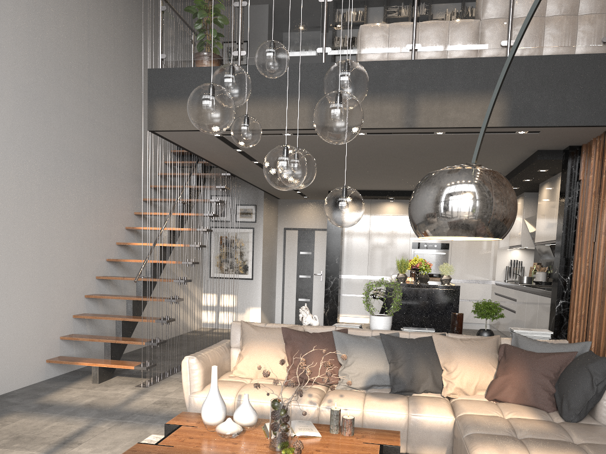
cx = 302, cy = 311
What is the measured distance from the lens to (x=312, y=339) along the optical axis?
4.37m

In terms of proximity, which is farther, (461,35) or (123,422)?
(461,35)

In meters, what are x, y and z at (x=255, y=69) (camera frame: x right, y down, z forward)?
(-0.46, -2.32, 4.96)

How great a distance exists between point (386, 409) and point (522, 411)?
0.95 meters

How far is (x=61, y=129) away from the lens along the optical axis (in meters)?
5.72

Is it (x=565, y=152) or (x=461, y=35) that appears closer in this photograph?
(x=461, y=35)

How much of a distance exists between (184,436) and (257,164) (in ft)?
15.5

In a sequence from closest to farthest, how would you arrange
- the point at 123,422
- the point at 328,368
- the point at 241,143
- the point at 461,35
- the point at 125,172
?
1. the point at 328,368
2. the point at 241,143
3. the point at 123,422
4. the point at 461,35
5. the point at 125,172

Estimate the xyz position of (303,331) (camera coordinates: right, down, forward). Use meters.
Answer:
(0.01, 0.18, 4.52)

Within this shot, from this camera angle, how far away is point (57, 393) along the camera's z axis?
5149 millimetres

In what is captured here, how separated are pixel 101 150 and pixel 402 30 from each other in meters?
3.89

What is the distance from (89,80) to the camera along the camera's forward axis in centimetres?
616

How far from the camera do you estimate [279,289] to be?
11.1 meters

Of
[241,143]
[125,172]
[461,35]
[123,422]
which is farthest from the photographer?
[125,172]

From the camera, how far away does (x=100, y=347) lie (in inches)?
263

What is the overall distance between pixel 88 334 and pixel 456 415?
4.67 metres

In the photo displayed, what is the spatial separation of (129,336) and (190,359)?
7.95 ft

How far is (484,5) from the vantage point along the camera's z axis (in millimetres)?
4621

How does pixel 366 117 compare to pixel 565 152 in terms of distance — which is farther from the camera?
pixel 565 152

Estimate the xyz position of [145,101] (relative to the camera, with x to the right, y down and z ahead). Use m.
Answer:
(-2.28, -3.05, 7.53)

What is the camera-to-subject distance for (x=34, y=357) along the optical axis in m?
5.47

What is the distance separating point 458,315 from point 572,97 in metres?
2.12

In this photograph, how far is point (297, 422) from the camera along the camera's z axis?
325 cm
